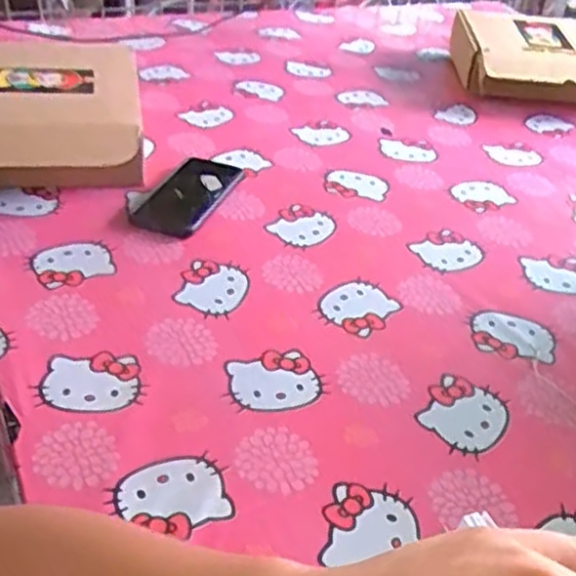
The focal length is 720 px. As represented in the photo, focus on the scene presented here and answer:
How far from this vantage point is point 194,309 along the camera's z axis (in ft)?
2.29

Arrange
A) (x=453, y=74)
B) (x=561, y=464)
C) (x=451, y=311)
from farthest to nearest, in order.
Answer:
(x=453, y=74) > (x=451, y=311) > (x=561, y=464)

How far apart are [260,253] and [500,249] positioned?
0.28 metres

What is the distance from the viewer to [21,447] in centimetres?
54.0

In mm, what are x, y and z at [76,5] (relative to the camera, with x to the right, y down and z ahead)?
(-404, -536, 1456)

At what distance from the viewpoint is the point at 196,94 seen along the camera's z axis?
1.09m

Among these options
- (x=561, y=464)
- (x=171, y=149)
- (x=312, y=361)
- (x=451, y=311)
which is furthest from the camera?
(x=171, y=149)

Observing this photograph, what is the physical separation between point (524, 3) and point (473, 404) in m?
1.46

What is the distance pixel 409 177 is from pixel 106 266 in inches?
16.84

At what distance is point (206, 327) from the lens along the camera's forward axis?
677 millimetres

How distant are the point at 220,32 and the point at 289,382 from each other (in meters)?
0.86

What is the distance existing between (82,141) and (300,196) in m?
0.26

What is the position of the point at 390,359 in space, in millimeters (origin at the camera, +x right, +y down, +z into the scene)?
(95, 66, 660)

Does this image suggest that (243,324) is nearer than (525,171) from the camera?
Yes

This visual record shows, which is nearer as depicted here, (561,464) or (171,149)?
(561,464)

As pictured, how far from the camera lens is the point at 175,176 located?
89.4cm

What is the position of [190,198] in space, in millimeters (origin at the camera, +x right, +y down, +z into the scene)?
(-113, -102, 859)

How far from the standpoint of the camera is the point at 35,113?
0.85 metres

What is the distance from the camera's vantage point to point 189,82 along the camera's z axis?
1.13 m

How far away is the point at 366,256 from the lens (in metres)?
0.80

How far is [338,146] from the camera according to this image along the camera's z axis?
1.03 m

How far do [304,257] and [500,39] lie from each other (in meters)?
0.65

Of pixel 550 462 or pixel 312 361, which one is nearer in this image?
pixel 550 462
